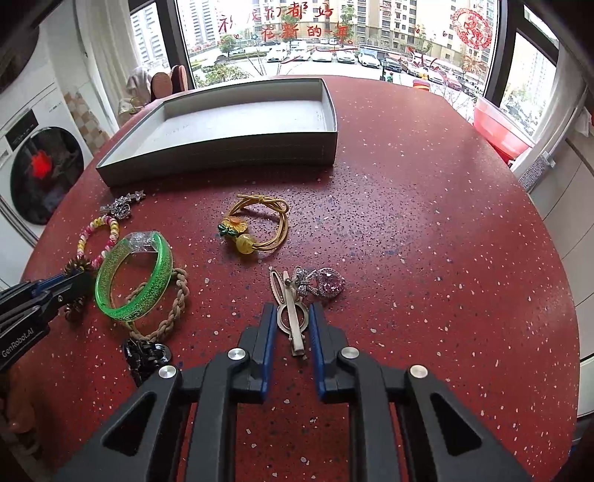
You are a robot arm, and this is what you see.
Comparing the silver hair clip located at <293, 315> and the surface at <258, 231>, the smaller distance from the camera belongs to the silver hair clip located at <293, 315>.
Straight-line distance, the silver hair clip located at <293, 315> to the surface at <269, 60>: 456.0 cm.
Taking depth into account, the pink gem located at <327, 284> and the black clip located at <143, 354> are 11.8 cm apart.
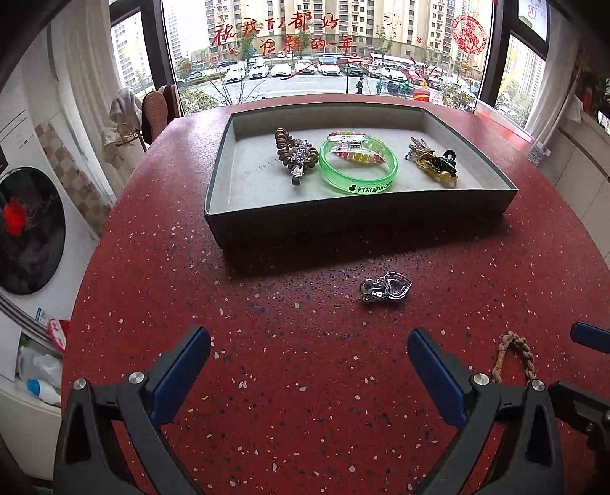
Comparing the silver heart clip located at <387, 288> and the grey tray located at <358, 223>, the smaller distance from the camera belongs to the silver heart clip.
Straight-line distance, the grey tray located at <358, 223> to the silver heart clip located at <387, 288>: 5.2 cm.
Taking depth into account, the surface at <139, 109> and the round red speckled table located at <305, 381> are 105.3 cm apart.
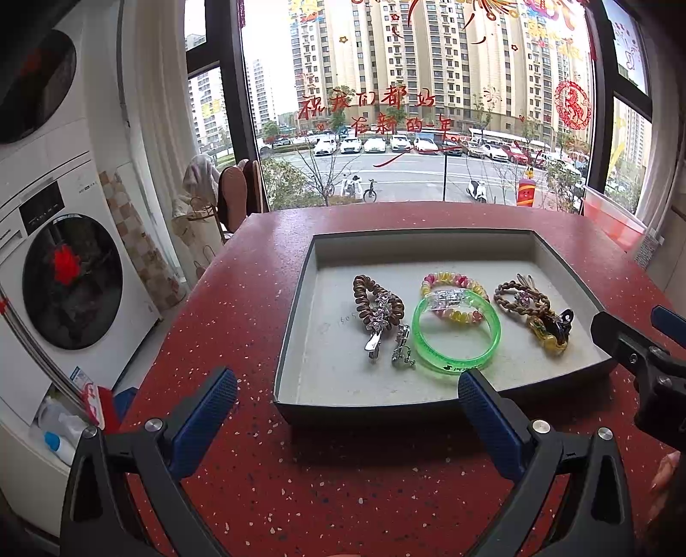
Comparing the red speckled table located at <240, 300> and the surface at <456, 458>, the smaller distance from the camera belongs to the surface at <456, 458>.
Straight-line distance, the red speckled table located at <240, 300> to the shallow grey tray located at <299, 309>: 9.2 cm.
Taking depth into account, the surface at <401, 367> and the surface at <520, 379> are 9.7 cm apart.
